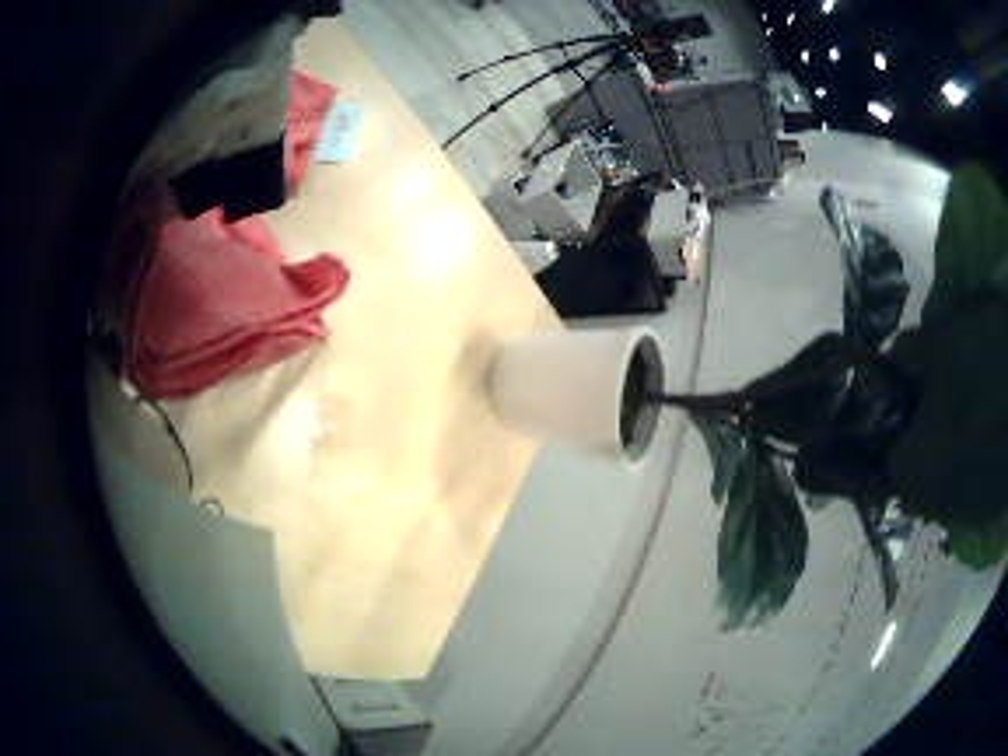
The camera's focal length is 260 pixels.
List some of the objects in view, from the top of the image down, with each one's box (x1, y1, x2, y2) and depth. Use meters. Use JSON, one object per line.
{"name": "white box", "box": [518, 140, 602, 242], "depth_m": 1.310}
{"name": "white box", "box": [648, 189, 690, 276], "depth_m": 0.853}

